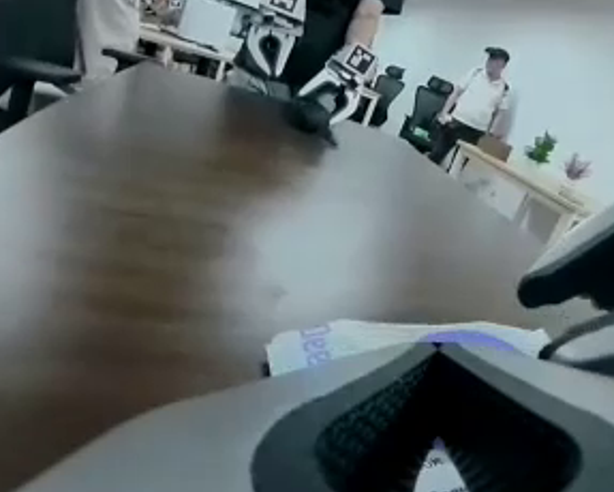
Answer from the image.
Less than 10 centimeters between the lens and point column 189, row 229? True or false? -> False.
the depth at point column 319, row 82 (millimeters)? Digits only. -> 664
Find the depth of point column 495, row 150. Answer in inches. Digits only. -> 68.8
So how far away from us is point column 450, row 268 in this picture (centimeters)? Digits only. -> 35.2
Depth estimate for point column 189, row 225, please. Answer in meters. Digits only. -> 0.294
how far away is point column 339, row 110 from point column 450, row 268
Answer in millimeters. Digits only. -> 504
